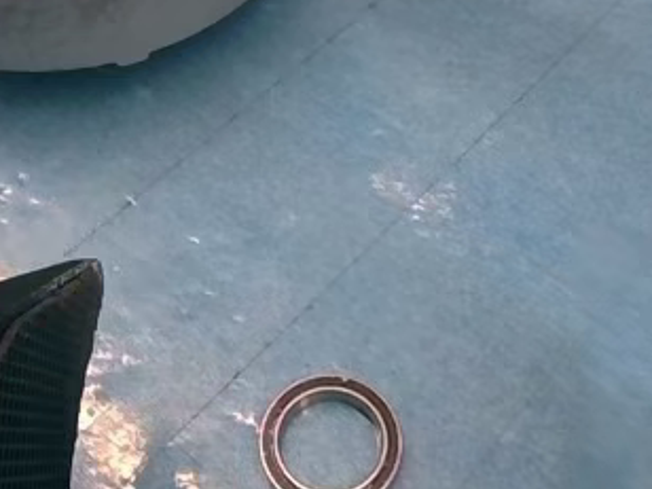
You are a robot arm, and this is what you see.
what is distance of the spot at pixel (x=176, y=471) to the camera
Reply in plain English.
Measured from the camera, the spot at pixel (x=176, y=471) is 13 cm away.
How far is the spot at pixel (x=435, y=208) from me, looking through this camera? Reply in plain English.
The z-distance from the camera to the spot at pixel (x=435, y=208) is 15 cm.
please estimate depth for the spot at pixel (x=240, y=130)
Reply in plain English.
Measured from the camera, the spot at pixel (x=240, y=130) is 16 cm away.
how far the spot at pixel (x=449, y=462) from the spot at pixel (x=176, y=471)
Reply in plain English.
A straight line from the spot at pixel (x=449, y=462) to the spot at pixel (x=176, y=471) would be 4 cm long.
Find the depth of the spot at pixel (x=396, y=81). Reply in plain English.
Relative to the camera, the spot at pixel (x=396, y=81) sits at a depth of 17 cm.
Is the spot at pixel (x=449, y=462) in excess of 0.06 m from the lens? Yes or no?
yes
